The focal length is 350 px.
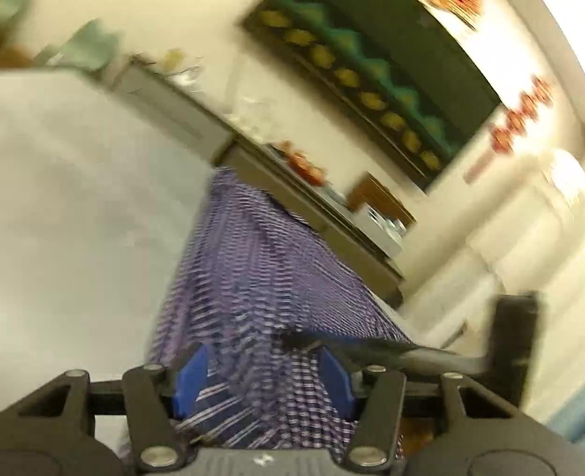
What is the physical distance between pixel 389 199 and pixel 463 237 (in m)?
0.654

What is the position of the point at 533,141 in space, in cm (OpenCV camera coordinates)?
(167.2, -70.4, 196.0)

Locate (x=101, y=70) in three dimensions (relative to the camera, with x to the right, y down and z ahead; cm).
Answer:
(-97.4, -90.8, 150.5)

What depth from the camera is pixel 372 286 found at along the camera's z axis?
1875 millimetres

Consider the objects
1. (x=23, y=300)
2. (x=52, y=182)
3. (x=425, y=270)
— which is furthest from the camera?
(x=425, y=270)

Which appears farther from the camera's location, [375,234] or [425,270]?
[425,270]

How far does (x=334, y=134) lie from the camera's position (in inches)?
75.47

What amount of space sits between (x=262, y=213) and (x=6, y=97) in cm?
46.5

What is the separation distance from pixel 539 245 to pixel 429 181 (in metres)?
0.781

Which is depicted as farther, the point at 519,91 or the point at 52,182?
the point at 519,91

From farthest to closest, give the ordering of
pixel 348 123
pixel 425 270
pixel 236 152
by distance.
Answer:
pixel 425 270 > pixel 348 123 > pixel 236 152

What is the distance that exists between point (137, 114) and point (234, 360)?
0.579m

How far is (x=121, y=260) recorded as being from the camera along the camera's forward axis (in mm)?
285

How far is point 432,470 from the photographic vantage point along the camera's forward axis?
52mm

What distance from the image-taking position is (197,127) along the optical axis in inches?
59.60

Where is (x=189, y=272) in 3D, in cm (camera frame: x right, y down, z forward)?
(-10.3, 3.4, 34.3)

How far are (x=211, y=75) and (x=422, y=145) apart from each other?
1214mm

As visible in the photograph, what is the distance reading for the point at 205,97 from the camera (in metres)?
1.703

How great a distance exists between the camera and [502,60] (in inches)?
69.32

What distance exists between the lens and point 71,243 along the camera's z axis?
25.1 cm

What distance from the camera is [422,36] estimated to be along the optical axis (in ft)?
5.311

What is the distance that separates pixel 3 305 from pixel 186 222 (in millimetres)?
282

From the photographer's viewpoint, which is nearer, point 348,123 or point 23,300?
point 23,300
